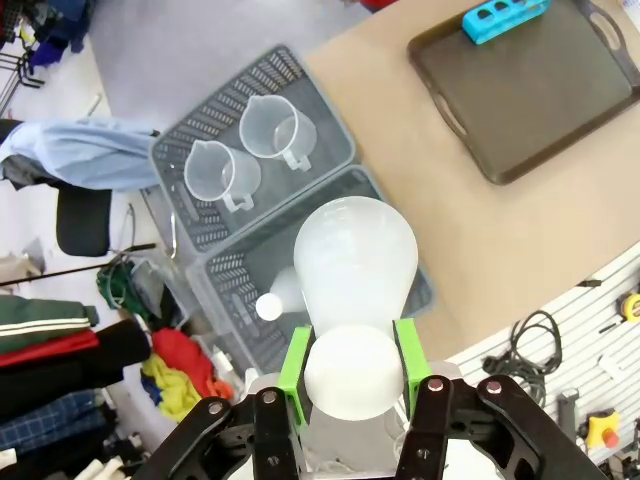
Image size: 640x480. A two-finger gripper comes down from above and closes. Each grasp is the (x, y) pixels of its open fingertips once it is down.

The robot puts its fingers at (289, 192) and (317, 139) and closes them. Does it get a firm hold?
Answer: No

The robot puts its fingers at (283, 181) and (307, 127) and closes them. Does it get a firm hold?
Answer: No

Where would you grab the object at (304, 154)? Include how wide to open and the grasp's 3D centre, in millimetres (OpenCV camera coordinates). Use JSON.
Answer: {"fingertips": [[285, 166], [307, 112]], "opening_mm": 90, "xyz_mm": [-41, -161, 533]}

